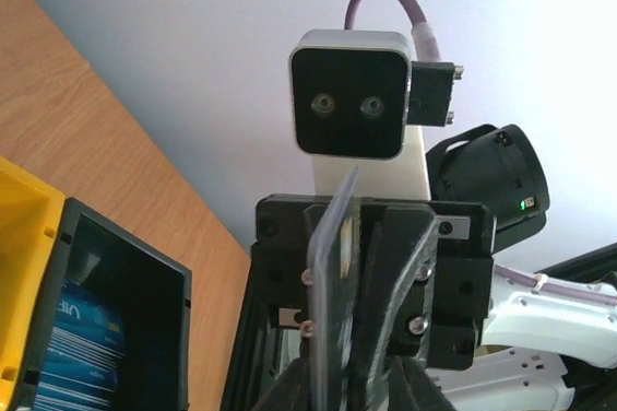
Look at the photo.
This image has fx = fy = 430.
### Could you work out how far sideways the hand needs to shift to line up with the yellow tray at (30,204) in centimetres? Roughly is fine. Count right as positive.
-20

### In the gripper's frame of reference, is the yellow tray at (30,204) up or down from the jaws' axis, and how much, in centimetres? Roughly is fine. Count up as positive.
-3

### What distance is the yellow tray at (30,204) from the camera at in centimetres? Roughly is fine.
26

